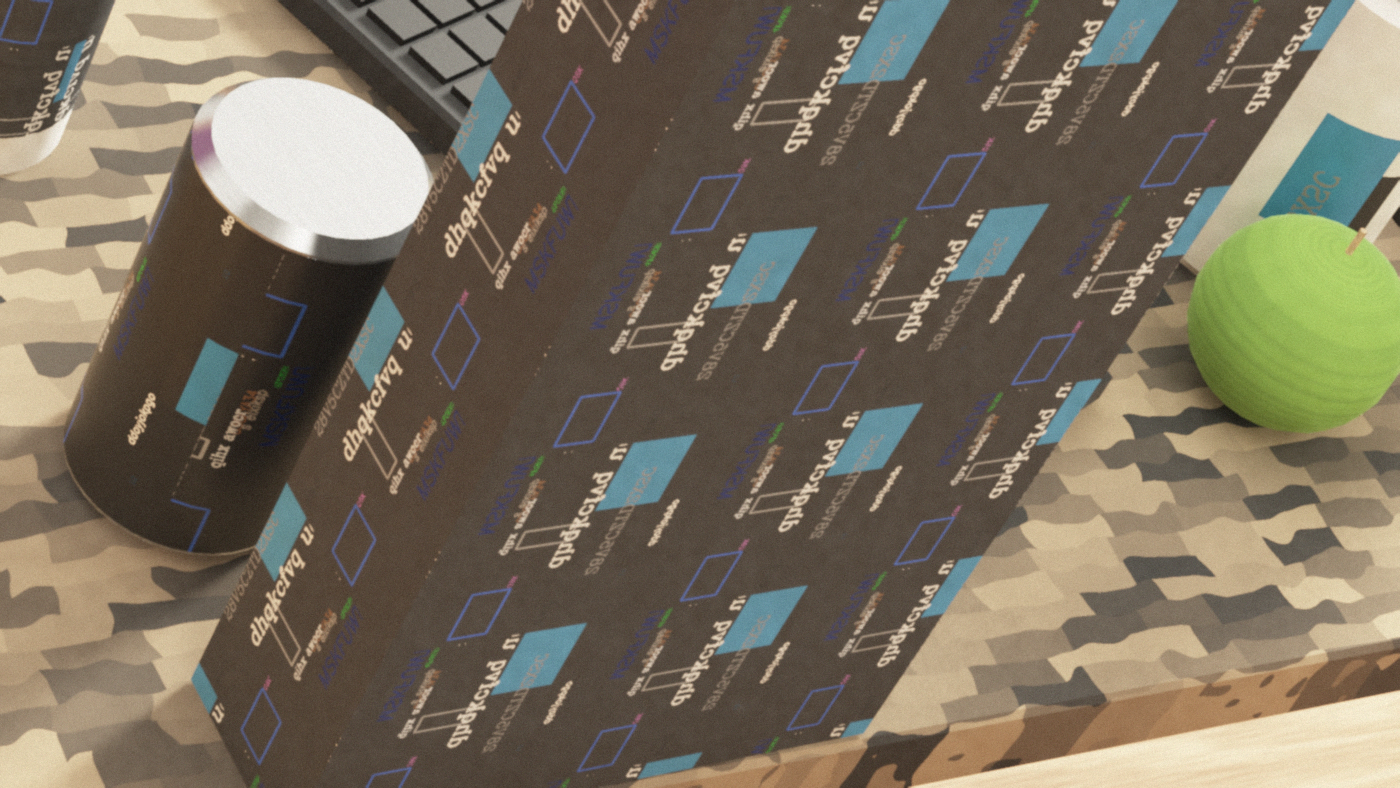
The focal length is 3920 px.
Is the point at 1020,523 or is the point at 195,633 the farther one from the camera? the point at 1020,523
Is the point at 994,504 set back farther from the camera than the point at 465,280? yes
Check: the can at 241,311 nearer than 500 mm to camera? no
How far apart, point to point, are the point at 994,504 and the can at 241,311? ~207 mm
